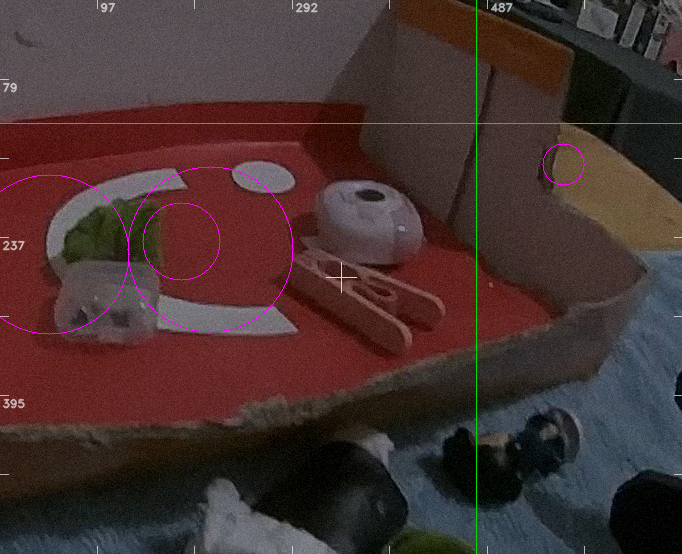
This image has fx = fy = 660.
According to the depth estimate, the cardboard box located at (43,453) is 0.126 m from the camera.
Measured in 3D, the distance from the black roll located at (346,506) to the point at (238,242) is 0.149 m.
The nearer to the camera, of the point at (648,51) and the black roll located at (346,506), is the black roll located at (346,506).
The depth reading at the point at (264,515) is 0.157 m.
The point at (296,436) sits 0.177 m from the camera.
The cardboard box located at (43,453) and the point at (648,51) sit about 1.641 m from each other.
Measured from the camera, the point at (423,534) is 0.157 m away.
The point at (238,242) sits 0.283 m from the camera.
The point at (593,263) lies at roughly 0.272 m from the camera.
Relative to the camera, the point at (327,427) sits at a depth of 0.178 m.
